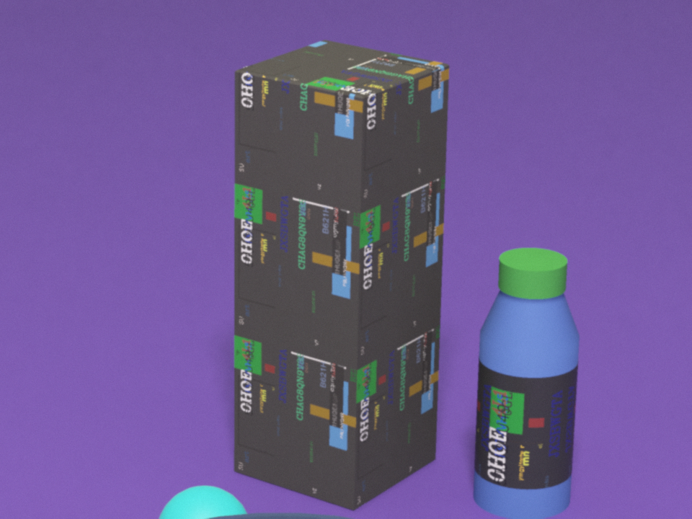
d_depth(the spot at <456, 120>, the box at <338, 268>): 61.5 centimeters
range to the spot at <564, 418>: 101.6 centimeters
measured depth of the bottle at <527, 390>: 100.4 centimeters
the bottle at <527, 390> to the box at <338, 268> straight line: 9.9 centimeters
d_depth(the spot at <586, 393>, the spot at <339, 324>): 15.7 centimeters
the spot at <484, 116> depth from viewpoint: 162.2 centimeters
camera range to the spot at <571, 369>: 101.1 centimeters
